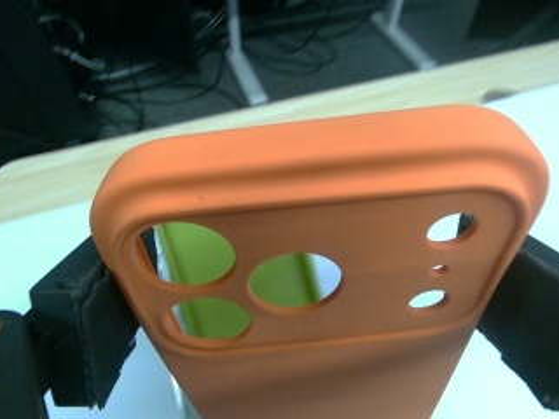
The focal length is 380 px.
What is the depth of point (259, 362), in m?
0.09
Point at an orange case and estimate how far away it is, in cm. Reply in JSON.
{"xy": [336, 187], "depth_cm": 5.6}
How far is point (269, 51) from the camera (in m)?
1.67
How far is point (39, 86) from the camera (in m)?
1.12
